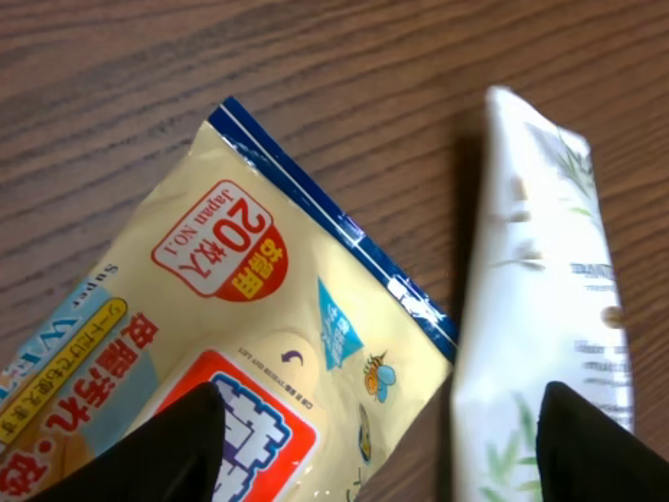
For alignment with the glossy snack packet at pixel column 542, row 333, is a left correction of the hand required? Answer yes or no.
No.

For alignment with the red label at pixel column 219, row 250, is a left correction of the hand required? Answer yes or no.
Yes.

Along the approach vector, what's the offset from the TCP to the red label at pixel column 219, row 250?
Roughly 2.2 in.

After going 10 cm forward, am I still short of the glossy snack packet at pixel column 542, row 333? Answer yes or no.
No.

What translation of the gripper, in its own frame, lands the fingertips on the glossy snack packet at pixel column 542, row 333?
Right: 2.5 in, then down: 1.4 in, then forward: 2.9 in.

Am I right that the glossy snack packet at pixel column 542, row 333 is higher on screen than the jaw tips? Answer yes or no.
Yes.

